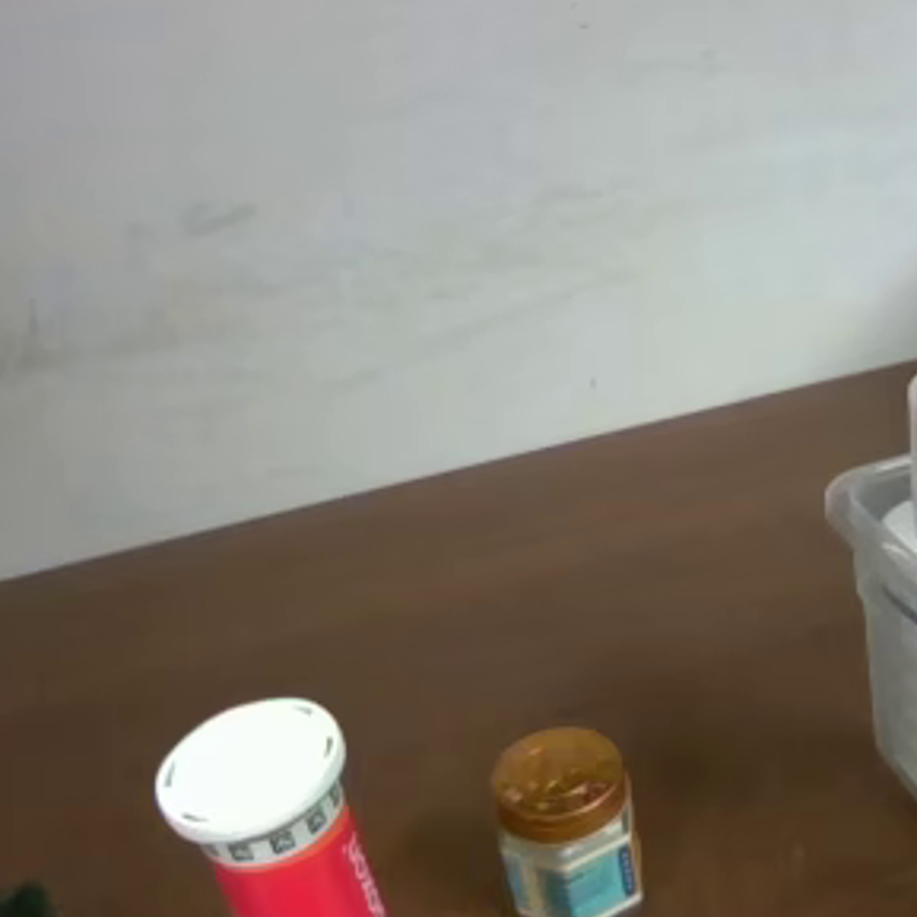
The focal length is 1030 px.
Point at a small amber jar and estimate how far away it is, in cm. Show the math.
Pixel: (560, 772)
Endpoints: (503, 842), (632, 823)
Size in the image = √((632 - 503)² + (842 - 823)²) = 130 px
Actual size ≈ 3.7 cm
Depth = focal length · actual size / size in the image = 1030 · 3.7 / 130 = 29.3 cm
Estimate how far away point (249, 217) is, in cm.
54.2
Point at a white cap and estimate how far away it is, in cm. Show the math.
Pixel: (249, 769)
Endpoints: (161, 800), (341, 740)
Size in the image = √((341 - 161)² + (800 - 740)²) = 190 px
Actual size ≈ 3.2 cm
Depth = focal length · actual size / size in the image = 1030 · 3.2 / 190 = 17.3 cm
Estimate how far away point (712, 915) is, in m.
0.31
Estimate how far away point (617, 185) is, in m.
0.58
